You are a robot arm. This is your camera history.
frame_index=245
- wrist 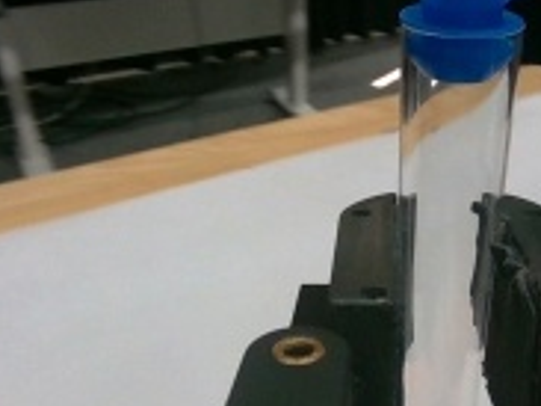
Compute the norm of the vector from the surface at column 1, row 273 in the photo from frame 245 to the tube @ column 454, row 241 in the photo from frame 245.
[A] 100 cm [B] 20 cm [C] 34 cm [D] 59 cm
C

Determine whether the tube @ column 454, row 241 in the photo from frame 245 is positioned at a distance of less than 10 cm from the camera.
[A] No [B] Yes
B

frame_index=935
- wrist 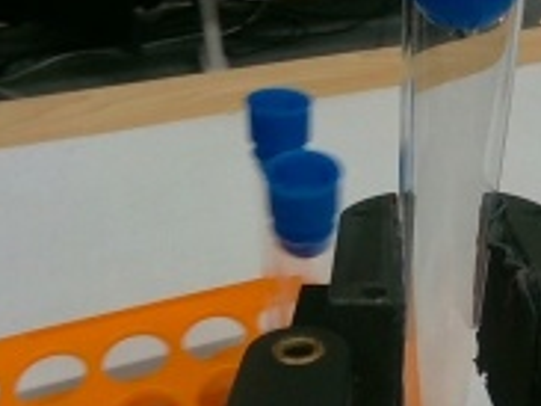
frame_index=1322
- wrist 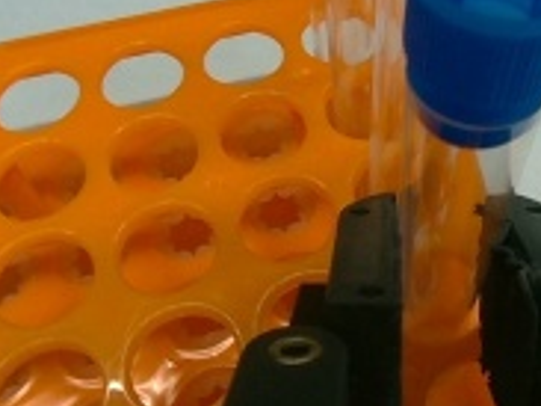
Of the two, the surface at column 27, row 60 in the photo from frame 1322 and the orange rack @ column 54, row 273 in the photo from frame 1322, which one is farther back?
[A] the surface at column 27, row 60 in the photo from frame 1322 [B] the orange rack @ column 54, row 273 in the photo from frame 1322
A

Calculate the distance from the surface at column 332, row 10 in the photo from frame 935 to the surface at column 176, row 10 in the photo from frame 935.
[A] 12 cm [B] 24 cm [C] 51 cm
C

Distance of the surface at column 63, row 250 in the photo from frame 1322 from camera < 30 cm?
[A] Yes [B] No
A

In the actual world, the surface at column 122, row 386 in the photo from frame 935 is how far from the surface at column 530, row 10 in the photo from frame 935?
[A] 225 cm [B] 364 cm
A

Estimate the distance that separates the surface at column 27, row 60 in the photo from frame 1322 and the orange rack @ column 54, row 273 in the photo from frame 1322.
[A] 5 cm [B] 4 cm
A

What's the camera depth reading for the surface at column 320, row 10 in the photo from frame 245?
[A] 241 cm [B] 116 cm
A

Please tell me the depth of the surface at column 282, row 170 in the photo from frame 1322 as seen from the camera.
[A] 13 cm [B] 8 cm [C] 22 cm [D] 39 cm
A

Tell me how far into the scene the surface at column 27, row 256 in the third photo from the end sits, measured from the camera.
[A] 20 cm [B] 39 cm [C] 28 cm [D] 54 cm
B

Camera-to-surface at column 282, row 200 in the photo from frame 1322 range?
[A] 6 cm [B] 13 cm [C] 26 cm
B

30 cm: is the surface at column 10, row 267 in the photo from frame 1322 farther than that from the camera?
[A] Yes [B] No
B

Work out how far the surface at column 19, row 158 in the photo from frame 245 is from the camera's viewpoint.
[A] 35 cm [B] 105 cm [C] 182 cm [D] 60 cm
C

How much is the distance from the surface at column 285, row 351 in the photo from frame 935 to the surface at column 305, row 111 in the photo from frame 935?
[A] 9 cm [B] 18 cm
A

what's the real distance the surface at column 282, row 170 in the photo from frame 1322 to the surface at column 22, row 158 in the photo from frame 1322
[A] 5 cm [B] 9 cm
A

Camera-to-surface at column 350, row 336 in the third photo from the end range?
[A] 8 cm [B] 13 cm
A

